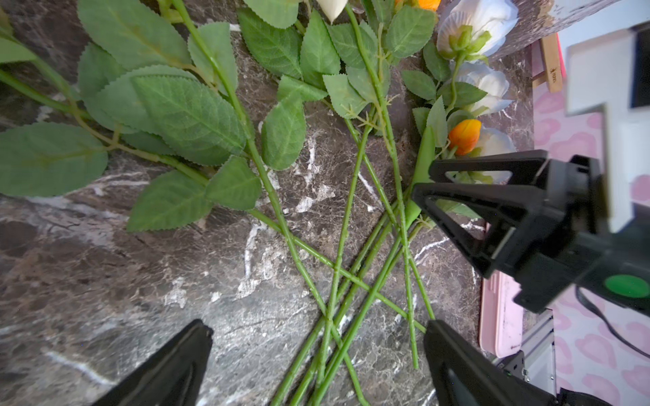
From the tips of the fingers, how far forward along the approach axis is the thin green flower stem at (48,103)? Tell me briefly.
6.8 cm ahead.

What 3D move, in the hand's own frame, puts the fingertips on the orange tulip bud at (463,136)? Reply in plain English.
17.9 cm right, 3.1 cm up and 21.9 cm forward from the fingertips.

Lateral offset, tool tip to the thin green flower stem at (48,103)? Tell me briefly.
Estimate: 14.3 cm left.

